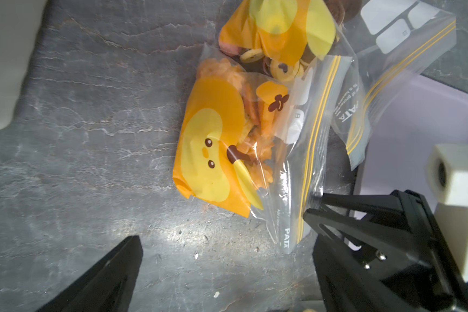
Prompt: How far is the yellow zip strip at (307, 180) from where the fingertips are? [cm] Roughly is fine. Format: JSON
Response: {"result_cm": 12}

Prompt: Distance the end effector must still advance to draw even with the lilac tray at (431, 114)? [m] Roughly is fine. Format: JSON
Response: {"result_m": 0.23}

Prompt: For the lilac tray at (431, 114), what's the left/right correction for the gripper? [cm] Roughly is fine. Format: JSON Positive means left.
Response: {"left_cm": -35}

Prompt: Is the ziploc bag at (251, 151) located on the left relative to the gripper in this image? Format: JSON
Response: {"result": false}

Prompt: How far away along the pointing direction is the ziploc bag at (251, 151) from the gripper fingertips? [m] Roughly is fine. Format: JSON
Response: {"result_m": 0.09}

